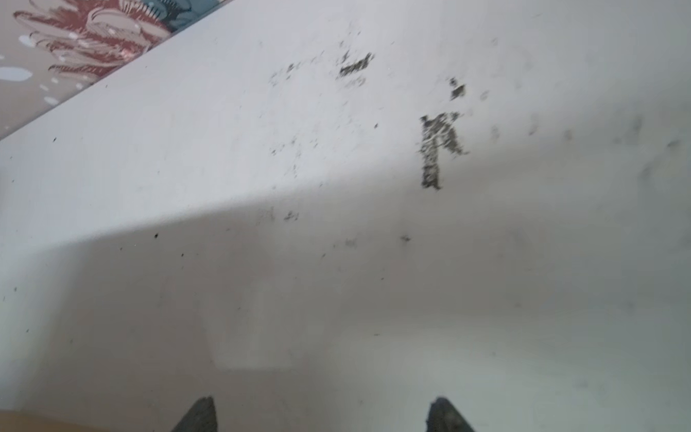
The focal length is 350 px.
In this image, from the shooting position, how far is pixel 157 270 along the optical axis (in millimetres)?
289

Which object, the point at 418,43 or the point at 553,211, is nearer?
the point at 553,211

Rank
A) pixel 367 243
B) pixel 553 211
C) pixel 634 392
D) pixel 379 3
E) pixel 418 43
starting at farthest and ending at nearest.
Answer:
pixel 379 3, pixel 418 43, pixel 367 243, pixel 553 211, pixel 634 392

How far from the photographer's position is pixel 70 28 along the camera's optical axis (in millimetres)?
433

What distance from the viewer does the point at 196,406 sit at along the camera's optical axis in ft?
0.28

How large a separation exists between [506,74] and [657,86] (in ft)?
0.22

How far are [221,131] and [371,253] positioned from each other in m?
0.18

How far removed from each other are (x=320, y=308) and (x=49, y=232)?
0.39 metres

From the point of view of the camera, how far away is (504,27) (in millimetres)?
217

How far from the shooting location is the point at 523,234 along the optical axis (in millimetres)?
179

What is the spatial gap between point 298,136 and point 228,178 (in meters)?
0.07

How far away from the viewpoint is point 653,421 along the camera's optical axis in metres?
0.14

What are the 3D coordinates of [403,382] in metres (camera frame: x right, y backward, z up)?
(0.029, -0.182, -0.080)

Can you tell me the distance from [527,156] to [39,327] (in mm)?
465

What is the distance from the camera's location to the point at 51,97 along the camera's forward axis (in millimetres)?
534

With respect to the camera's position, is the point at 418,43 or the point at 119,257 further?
the point at 119,257

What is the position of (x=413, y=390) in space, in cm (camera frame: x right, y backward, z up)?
(3.4, -17.9, -8.3)

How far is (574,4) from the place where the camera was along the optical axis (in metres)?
0.20

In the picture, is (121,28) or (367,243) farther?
(121,28)

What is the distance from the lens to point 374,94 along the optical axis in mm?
244

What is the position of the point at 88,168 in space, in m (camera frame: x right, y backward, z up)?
(-0.307, -0.395, 0.054)

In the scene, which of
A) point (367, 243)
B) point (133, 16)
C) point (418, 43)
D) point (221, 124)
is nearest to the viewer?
point (367, 243)

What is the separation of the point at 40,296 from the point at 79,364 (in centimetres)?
12.2
